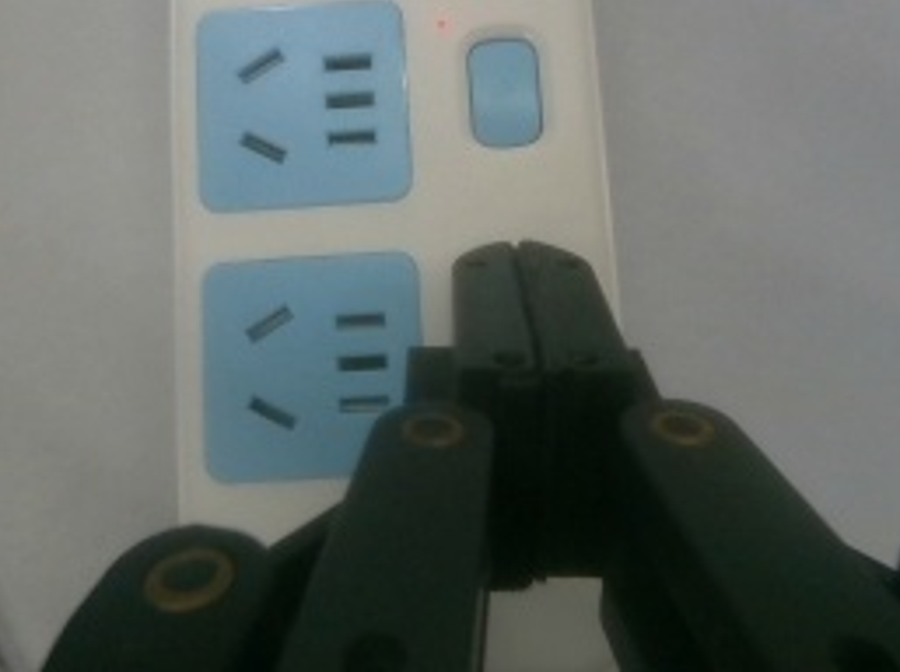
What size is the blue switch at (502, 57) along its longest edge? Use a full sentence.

The maximum extent of the blue switch at (502, 57) is roughly 1.7 centimetres.

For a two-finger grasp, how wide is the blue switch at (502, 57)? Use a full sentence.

The blue switch at (502, 57) has a width of 1.1 centimetres.

